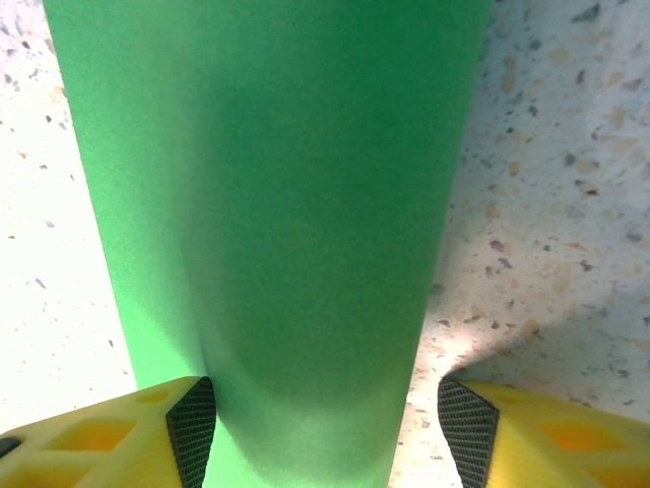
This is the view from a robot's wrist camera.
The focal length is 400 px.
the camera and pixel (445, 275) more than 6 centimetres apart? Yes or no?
yes
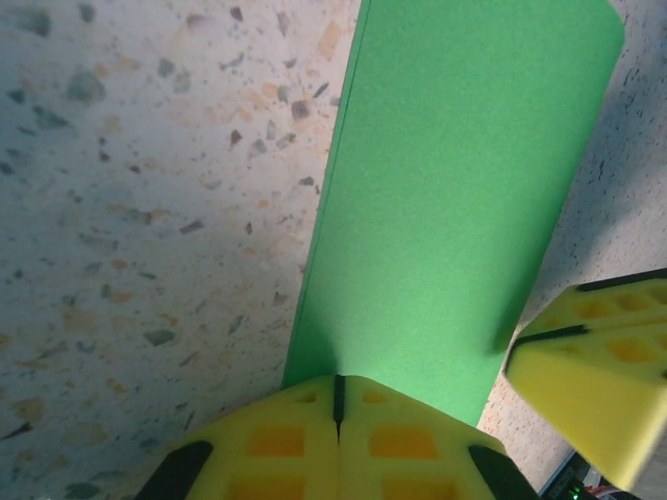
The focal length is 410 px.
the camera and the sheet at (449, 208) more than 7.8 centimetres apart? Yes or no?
yes
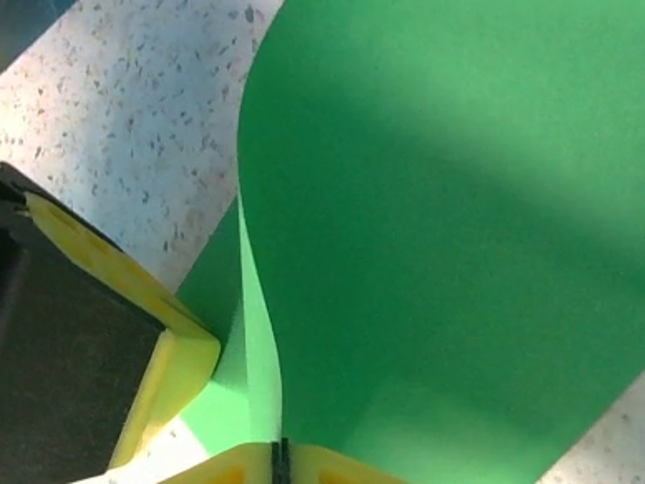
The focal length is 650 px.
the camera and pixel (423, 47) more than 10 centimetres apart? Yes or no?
yes
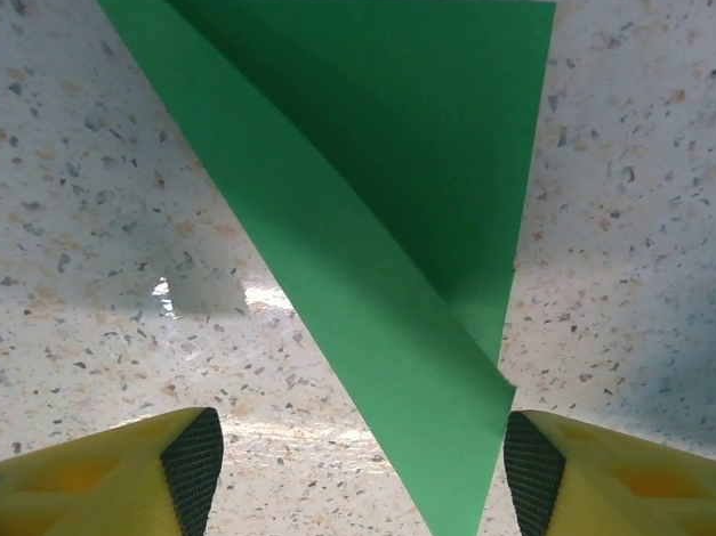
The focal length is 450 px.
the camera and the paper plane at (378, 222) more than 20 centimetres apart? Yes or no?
no
